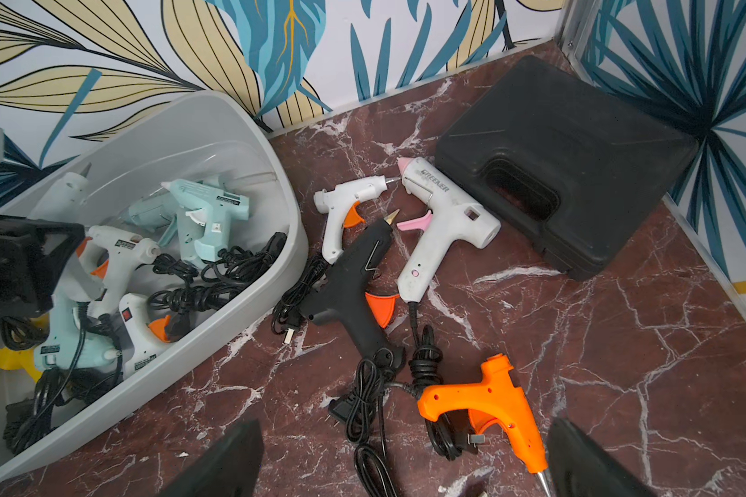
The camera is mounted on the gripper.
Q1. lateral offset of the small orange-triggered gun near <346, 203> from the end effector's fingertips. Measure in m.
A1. left 0.078

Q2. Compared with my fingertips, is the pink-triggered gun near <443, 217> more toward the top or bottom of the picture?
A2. top

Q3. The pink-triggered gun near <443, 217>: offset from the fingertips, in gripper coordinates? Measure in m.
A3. right 0.049, down 0.029, forward 0.293

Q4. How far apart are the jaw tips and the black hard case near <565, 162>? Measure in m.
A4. 0.342

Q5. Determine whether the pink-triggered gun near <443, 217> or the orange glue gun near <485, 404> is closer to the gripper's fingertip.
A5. orange glue gun

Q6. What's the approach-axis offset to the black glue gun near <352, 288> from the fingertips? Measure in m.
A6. 0.246

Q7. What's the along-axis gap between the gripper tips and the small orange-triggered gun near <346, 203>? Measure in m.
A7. 0.341

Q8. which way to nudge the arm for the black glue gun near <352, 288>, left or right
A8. left

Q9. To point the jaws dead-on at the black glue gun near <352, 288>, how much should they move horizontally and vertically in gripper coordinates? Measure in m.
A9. left 0.061, down 0.097

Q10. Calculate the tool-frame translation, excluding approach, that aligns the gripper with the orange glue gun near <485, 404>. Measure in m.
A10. right 0.081, down 0.160

